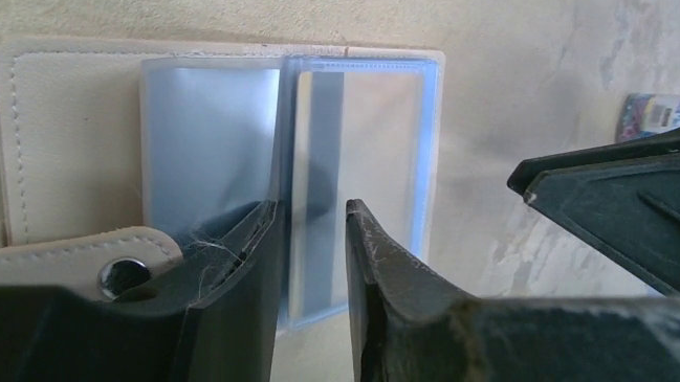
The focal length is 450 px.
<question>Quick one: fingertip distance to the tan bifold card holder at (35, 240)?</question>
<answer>My estimate: 0.077 m.</answer>
